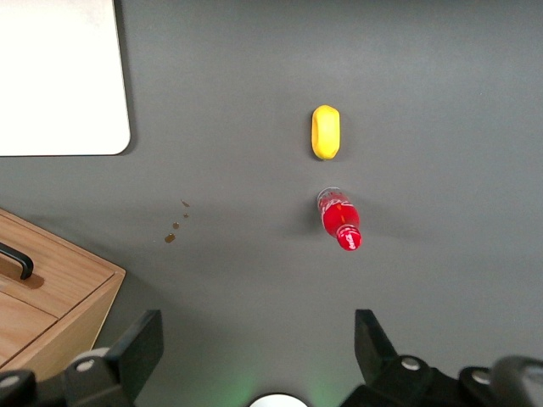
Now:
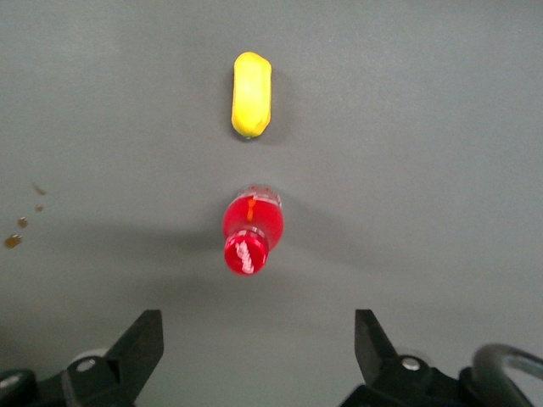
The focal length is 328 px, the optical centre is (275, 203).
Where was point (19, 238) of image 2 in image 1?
[174, 235]
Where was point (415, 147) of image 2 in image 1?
[439, 155]
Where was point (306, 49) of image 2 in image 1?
[360, 96]
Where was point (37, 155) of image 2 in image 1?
[184, 181]
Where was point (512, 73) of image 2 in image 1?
[508, 97]
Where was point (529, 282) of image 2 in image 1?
[528, 242]
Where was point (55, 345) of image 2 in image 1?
[200, 304]
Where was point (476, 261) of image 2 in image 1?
[487, 230]
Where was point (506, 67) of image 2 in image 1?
[503, 93]
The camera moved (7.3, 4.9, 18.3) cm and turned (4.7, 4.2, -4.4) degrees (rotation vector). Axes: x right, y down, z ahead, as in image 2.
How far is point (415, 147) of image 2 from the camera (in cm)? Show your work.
In image 1: (439, 155)
Lens distortion: small
Corrected for the turn = (439, 155) rotated by (-4.7, -4.2, 4.4) degrees = (411, 195)
Shift in y = 195 - 147 = 48 px
Pixels from centre = 195 - 203 = -8 px
Depth = (focal length * move down - pixels from centre * move ahead) / shift = (328 * 4.9 - (-8) * 18.3) / 48 = (1607.2 - (-146.4)) / 48 = 1753.6 / 48 = 36.5 cm
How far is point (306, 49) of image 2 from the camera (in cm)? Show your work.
In image 1: (360, 96)
Lens distortion: small
Corrected for the turn = (360, 96) rotated by (-4.7, -4.2, 4.4) degrees = (340, 132)
Shift in y = 132 - 49 = 83 px
Pixels from centre = 132 - 203 = -71 px
Depth = (focal length * move down - pixels from centre * move ahead) / shift = (328 * 4.9 - (-71) * 18.3) / 83 = (1607.2 - (-1299.3)) / 83 = 2906.5 / 83 = 35.0 cm
